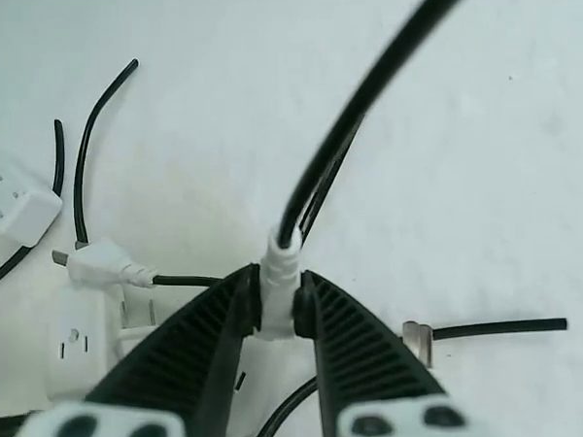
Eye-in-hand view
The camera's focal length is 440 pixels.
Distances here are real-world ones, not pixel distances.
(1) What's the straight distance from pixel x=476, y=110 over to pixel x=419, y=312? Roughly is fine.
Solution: approx. 0.09 metres
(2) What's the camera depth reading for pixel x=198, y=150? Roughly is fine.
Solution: approx. 0.23 metres
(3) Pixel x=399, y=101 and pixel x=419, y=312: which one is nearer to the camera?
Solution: pixel x=419, y=312
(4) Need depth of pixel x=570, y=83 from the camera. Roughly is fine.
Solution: approx. 0.19 metres
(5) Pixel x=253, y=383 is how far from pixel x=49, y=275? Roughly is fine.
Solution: approx. 0.13 metres
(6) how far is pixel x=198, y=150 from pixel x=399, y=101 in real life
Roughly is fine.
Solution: approx. 0.10 metres
